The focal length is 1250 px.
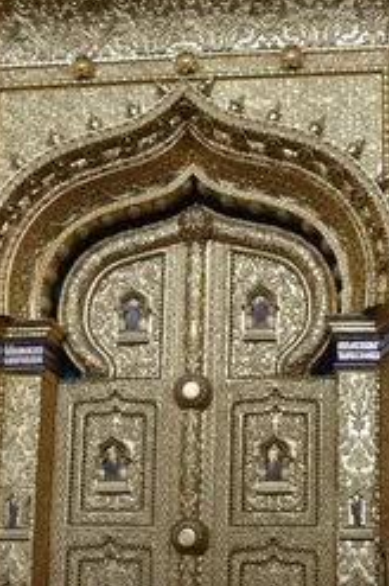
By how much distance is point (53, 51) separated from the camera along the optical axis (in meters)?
8.60

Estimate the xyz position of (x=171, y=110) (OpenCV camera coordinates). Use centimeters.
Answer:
(-14, -117, 826)

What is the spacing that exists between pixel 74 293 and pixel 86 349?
423 millimetres

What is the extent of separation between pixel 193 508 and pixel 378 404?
1.40 m

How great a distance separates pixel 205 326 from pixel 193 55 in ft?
5.80

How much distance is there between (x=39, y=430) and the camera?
8180mm

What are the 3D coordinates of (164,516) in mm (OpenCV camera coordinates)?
(-197, 1469, 8171)

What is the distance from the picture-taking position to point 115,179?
8492mm

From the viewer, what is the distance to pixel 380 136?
26.3ft

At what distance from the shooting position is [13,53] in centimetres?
863

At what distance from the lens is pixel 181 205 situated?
8.73 metres

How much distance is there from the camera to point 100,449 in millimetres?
8381

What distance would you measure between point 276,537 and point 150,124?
9.17 ft

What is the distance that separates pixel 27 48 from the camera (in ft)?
28.3

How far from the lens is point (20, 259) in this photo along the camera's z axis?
8.46 m

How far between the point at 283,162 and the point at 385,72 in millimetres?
855

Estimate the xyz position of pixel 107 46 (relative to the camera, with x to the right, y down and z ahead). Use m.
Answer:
(-0.57, -1.63, 8.56)

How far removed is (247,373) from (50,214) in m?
1.69
